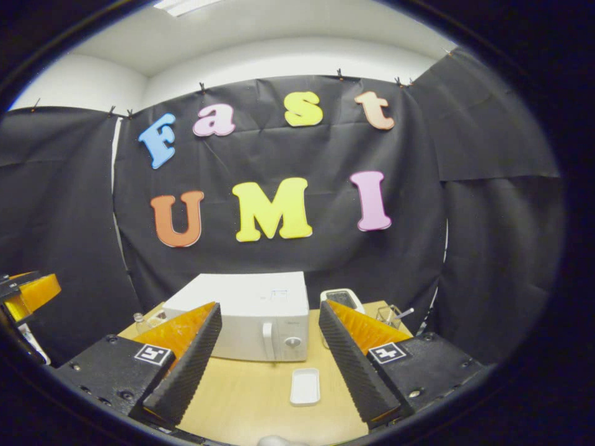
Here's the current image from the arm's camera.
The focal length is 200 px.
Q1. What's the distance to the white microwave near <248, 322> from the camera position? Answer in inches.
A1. 16.6

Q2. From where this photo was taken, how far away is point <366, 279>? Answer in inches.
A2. 35.7

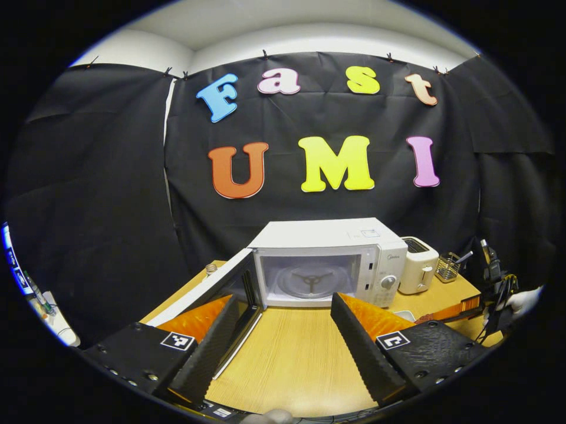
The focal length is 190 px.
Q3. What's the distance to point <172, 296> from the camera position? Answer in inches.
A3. 21.3

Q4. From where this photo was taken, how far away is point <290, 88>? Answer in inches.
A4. 31.3

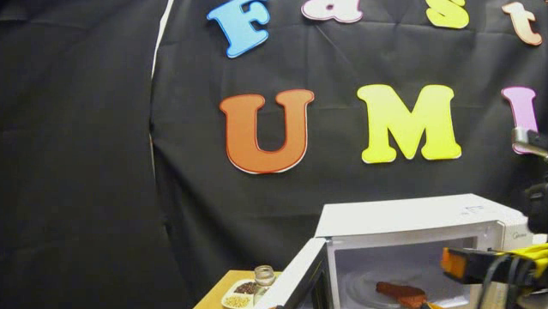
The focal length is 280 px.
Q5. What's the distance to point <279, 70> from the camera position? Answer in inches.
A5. 36.1

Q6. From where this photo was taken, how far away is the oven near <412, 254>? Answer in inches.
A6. 21.3

